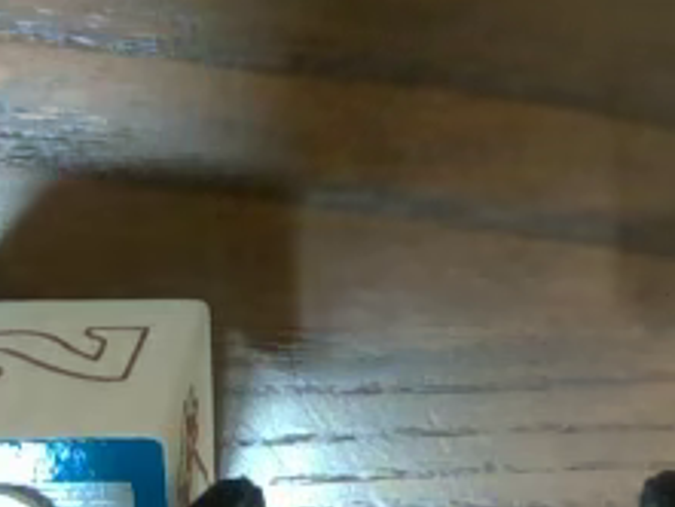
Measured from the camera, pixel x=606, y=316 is 114mm away.
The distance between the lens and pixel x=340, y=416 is 119mm.
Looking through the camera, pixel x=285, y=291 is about 114mm away.
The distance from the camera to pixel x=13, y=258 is 112mm.
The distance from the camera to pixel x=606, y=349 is 116mm.
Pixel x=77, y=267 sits 113mm from the camera.
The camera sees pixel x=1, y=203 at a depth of 110mm.
